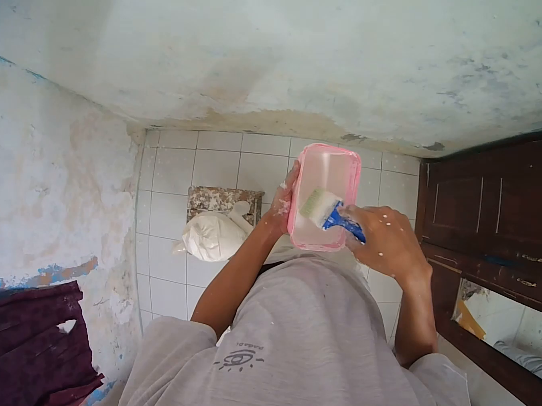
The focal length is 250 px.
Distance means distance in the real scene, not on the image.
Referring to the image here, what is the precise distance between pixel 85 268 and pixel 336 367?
4.428 feet

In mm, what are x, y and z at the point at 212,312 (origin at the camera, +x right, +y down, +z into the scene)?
(-109, 199, 412)

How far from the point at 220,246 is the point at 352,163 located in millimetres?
686

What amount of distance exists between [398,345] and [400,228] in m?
0.236

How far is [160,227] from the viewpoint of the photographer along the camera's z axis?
5.025ft

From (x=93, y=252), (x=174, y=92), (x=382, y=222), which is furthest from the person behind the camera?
(x=93, y=252)

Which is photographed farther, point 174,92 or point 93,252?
point 93,252

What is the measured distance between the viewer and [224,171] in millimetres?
1519

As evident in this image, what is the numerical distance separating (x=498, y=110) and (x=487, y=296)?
787 mm

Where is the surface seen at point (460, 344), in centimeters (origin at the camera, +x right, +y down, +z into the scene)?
(90.1, 69.4, 78.0)

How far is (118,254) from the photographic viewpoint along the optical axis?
1.354 m

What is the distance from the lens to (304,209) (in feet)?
1.472

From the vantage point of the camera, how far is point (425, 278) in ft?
0.912

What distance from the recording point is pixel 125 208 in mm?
1411

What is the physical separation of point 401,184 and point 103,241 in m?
1.915

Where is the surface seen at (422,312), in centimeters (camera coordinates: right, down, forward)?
(22.2, 16.5, 28.9)

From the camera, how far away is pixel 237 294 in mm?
436

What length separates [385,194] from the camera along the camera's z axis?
149.5 centimetres

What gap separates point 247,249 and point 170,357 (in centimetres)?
25.2

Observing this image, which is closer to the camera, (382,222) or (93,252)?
(382,222)

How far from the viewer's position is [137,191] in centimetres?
153.6

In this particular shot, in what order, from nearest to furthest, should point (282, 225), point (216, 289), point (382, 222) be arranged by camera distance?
1. point (382, 222)
2. point (216, 289)
3. point (282, 225)

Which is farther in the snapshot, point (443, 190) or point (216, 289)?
point (443, 190)
